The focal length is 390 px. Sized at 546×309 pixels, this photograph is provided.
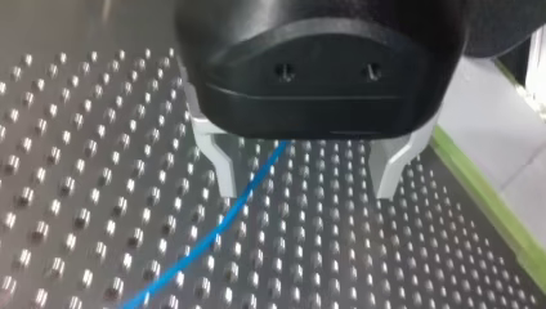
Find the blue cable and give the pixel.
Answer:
(209, 241)

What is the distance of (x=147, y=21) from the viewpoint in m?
0.31

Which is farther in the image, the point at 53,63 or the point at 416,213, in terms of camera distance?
the point at 416,213

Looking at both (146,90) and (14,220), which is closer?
(14,220)

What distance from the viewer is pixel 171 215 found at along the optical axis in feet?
0.75

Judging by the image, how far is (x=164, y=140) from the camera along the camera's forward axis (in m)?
0.26

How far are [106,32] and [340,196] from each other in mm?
213

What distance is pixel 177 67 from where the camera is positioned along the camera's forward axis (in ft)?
0.99

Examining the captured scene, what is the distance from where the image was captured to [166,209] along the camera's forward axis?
9.00 inches

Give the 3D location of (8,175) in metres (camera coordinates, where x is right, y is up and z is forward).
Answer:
(-0.135, -0.005, 0.197)

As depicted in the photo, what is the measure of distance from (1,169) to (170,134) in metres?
0.10

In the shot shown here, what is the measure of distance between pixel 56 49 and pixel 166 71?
0.07 m

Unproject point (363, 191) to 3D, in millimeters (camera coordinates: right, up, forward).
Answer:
(71, -20, 324)

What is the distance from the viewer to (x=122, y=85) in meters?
0.27

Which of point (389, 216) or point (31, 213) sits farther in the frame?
point (389, 216)

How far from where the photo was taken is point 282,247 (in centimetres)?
25.2

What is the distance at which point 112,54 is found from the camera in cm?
27.6

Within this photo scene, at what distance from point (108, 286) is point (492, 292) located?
30.4 cm
